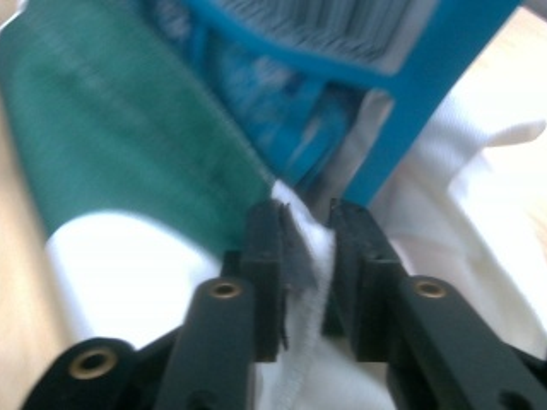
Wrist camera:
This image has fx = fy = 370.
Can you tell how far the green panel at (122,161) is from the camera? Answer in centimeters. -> 19.0 centimeters
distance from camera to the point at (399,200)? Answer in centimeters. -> 19.3 centimeters
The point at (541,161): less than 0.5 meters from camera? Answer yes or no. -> yes
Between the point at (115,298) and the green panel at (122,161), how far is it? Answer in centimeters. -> 6.9 centimeters
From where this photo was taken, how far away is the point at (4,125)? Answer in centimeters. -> 24.1 centimeters
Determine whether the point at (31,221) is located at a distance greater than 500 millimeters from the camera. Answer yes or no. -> no
